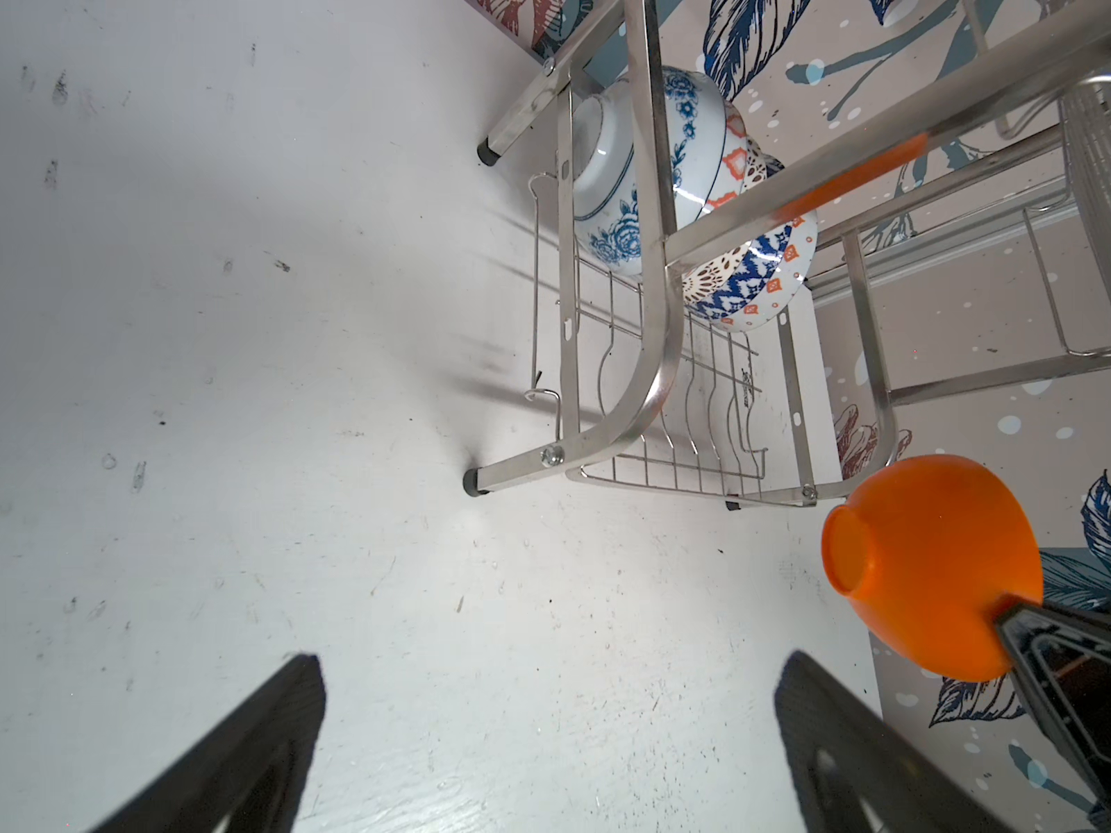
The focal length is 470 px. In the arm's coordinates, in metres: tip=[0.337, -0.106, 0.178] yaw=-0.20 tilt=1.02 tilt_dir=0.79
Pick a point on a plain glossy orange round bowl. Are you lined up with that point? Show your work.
Plain glossy orange round bowl: pixel (932, 557)
Going straight down, the gripper lands at: (298, 622)
Error right in the image ≈ 0.226 m
Error up in the image ≈ 0.024 m
Image right, in the arm's axes = (cos(yaw), sin(yaw)) = (cos(-0.20), sin(-0.20)) = (0.980, -0.199)
Image up, in the arm's axes = (-sin(yaw), cos(yaw)) = (0.199, 0.980)
Move = error right × image right + error up × image up = 0.226 × (0.980, -0.199) + 0.024 × (0.199, 0.980) = (0.226, -0.021) m
Target = tip + move = (0.337, -0.106) + (0.226, -0.021) = (0.563, -0.127) m
Distance to move = √(0.226² + (-0.021)²) = 0.227 m
Lined up (within 0.02 m)? 0.227 ≥ 0.02, so no
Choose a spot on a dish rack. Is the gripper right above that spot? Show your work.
Dish rack: pixel (1103, 62)
Going straight down, the gripper lands at: (298, 622)
Error right in the image ≈ 0.094 m
Error up in the image ≈ 0.133 m
Image right, in the arm's axes = (cos(yaw), sin(yaw)) = (cos(-0.20), sin(-0.20)) = (0.980, -0.199)
Image up, in the arm's axes = (-sin(yaw), cos(yaw)) = (0.199, 0.980)
Move = error right × image right + error up × image up = 0.094 × (0.980, -0.199) + 0.133 × (0.199, 0.980) = (0.119, 0.112) m
Target = tip + move = (0.337, -0.106) + (0.119, 0.112) = (0.456, 0.006) m
Distance to move = √(0.119² + 0.112²) = 0.163 m
Lined up (within 0.02 m)? 0.163 ≥ 0.02, so no
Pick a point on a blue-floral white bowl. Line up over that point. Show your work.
Blue-floral white bowl: pixel (696, 108)
Going straight down, the gripper lands at: (298, 622)
Error right in the image ≈ 0.119 m
Error up in the image ≈ 0.242 m
Image right, in the arm's axes = (cos(yaw), sin(yaw)) = (cos(-0.20), sin(-0.20)) = (0.980, -0.199)
Image up, in the arm's axes = (-sin(yaw), cos(yaw)) = (0.199, 0.980)
Move = error right × image right + error up × image up = 0.119 × (0.980, -0.199) + 0.242 × (0.199, 0.980) = (0.165, 0.213) m
Target = tip + move = (0.337, -0.106) + (0.165, 0.213) = (0.502, 0.107) m
Distance to move = √(0.165² + 0.213²) = 0.269 m
Lined up before moving (within 0.02 m)? 0.269 ≥ 0.02, so no
